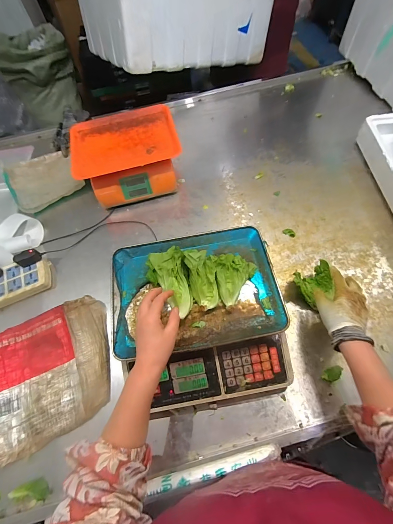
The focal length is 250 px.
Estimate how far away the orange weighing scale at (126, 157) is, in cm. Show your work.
Edges: (70, 170), (180, 144)
Real size ≈ 33.9 cm
Size in pixels = √((180 - 70)² + (170 - 144)²) = 113 px
Depth = focal length × real size / size in pixels = 250 × 33.9 / 113 = 75.0 cm
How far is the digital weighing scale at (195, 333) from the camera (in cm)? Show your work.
Edges: (112, 351), (289, 317)
Real size ≈ 37.9 cm
Size in pixels = √((289 - 112)² + (351 - 317)²) = 180 px
Depth = focal length × real size / size in pixels = 250 × 37.9 / 180 = 52.6 cm
